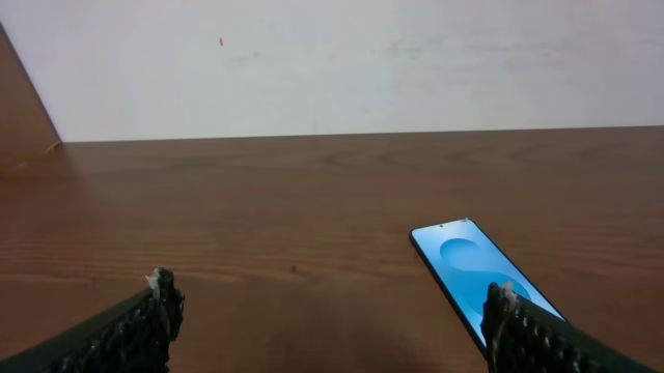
The phone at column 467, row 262 right of the gripper? Yes or no? yes
How far ahead of the fingertips, along the approach axis, is the phone, in millimeters? 185 mm
